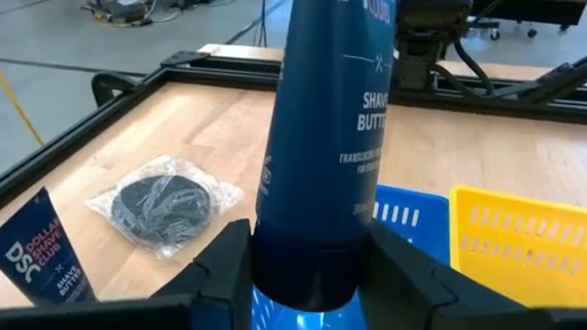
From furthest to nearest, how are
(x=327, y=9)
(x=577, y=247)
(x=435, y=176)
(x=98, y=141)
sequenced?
(x=98, y=141), (x=435, y=176), (x=577, y=247), (x=327, y=9)

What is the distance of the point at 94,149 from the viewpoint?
41.7 cm

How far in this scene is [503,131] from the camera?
437mm

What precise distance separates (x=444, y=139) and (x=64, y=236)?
380mm

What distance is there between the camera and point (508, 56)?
2.548 m

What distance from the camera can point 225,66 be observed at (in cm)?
58.8

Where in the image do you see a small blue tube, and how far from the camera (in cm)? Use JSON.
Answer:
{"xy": [38, 258], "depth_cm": 19.9}

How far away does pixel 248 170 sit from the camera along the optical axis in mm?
384

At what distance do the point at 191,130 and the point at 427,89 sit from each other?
1.006 ft

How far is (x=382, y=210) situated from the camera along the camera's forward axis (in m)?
0.283

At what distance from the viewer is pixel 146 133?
17.52 inches

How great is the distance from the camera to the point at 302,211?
0.081 meters

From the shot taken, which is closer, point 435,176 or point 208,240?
point 208,240

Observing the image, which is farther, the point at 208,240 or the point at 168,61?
the point at 168,61

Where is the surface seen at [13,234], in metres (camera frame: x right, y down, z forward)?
(-0.148, 0.037, 0.185)

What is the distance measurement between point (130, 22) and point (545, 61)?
12.286ft

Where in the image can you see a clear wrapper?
[163,202]

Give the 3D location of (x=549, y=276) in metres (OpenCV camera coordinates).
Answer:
(0.180, 0.079, 0.270)

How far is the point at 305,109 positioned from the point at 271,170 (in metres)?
0.016
